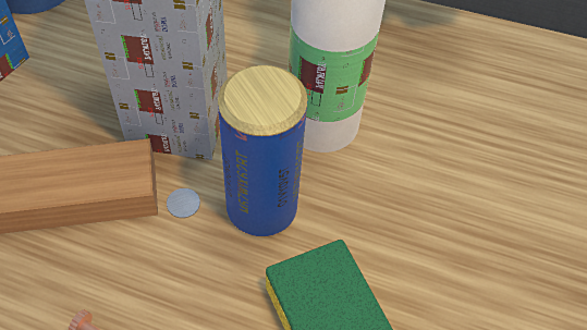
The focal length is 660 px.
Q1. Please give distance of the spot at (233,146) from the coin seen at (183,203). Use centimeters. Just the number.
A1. 11.8

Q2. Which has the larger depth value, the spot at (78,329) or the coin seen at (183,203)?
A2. coin seen at (183,203)

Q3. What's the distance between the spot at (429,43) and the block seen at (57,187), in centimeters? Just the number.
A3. 34.3

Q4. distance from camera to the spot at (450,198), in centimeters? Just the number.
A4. 51.1

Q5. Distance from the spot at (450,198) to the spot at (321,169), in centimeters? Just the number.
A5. 9.8

